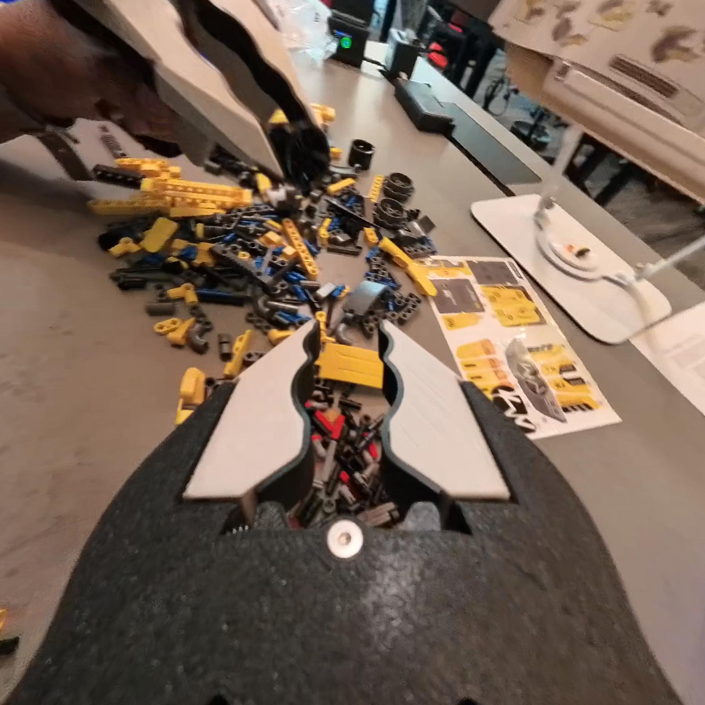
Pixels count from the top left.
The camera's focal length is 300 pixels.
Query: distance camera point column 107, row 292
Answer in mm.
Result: About 201 millimetres.
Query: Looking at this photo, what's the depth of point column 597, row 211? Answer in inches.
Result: The camera is 17.6 inches from point column 597, row 211.
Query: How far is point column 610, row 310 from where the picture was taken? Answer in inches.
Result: Estimated at 12.4 inches.
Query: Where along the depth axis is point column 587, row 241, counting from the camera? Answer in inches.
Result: Looks like 15.0 inches.
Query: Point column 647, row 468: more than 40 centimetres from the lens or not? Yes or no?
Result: no
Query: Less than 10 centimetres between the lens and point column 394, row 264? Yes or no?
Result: no
